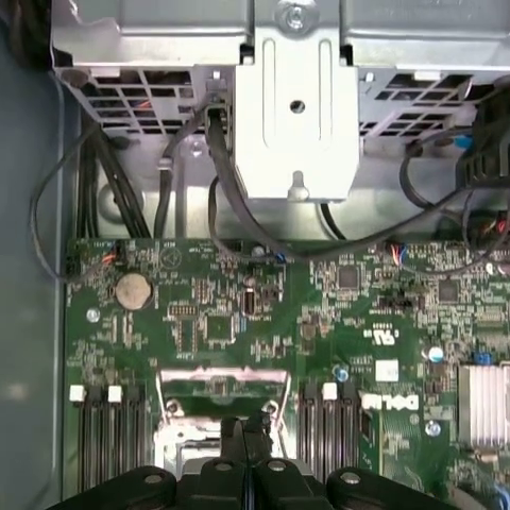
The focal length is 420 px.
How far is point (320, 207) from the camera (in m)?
0.261
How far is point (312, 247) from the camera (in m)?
0.246
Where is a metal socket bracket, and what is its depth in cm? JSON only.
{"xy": [298, 146], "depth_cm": 16.4}
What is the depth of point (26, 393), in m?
0.202
